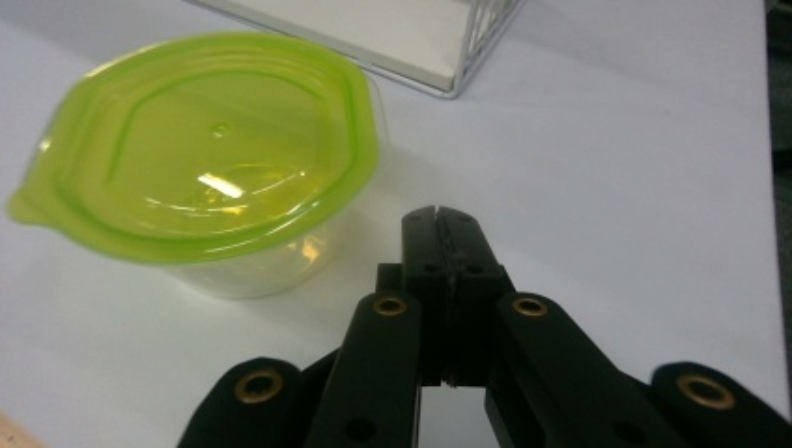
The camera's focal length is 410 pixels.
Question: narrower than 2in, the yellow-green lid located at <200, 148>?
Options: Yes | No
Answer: No

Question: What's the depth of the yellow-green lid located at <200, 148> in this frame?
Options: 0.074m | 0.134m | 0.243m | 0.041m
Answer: 0.134m

